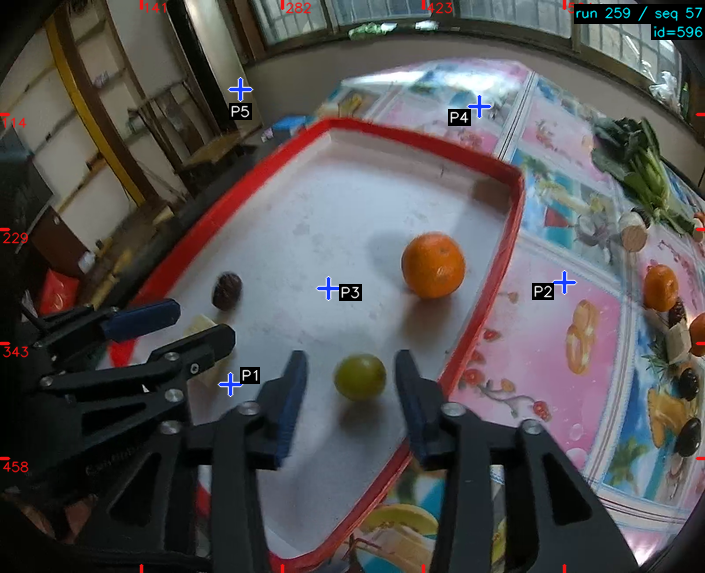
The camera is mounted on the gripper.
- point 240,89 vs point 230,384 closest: Point 230,384.
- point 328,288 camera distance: 0.162 metres.
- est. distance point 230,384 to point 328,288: 0.082 metres.
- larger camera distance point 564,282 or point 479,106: Point 479,106.
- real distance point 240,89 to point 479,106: 1.677 metres.
